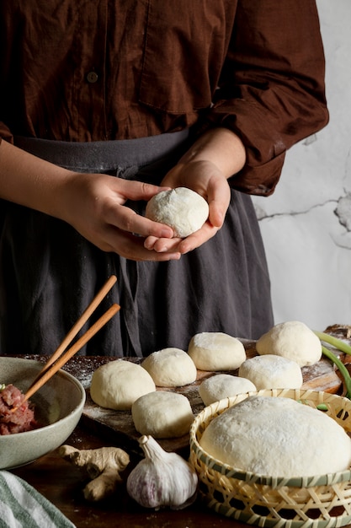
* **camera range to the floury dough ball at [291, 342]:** 46.9 inches
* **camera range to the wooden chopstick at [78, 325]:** 42.1 inches
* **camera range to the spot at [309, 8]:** 54.4 inches
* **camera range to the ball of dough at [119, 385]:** 42.8 inches
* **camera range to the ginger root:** 37.1 inches
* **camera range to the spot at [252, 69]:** 54.5 inches
